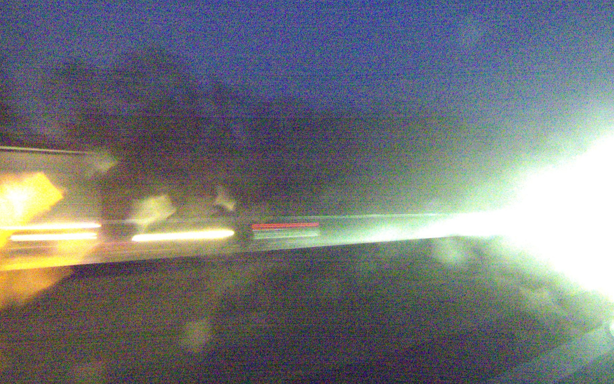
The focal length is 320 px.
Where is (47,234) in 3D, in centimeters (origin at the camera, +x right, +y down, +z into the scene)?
(-949, 148, 1174)

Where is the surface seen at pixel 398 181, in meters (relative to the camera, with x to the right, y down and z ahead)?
(15.43, -1.69, 54.36)

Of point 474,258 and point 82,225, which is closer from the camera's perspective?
point 474,258

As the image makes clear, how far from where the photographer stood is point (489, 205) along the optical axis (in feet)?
188

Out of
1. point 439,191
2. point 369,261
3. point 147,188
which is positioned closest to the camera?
point 369,261

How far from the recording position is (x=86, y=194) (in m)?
12.3

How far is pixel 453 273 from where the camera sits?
4000mm

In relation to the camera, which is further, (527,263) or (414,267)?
(527,263)

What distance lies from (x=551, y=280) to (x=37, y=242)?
1516 cm

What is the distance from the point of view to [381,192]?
4722cm

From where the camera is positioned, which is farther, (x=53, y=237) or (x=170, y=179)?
(x=170, y=179)

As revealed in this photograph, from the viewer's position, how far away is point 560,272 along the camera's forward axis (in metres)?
5.34

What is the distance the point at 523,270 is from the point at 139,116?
1396 inches

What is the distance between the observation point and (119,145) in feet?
112

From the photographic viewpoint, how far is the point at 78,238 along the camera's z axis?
12.2 metres

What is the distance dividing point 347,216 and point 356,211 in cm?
280

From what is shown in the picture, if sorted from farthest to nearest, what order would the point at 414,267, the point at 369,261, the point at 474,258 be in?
the point at 474,258, the point at 414,267, the point at 369,261

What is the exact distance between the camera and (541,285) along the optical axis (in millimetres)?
4812

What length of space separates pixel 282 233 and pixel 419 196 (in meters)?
43.8

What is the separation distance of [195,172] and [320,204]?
1486 cm

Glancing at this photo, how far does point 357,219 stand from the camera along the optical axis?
1451 inches

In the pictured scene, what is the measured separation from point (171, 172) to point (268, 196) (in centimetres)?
1127

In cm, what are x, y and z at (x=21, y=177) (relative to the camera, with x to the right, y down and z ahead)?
(-1010, -47, 1136)
